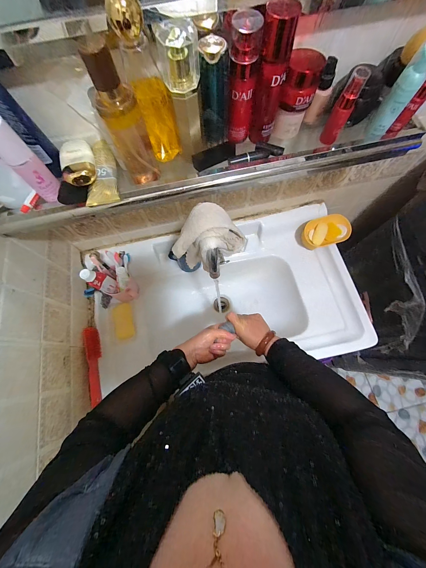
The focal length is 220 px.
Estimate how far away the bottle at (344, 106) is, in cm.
34.9
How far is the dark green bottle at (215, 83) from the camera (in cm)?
32.2
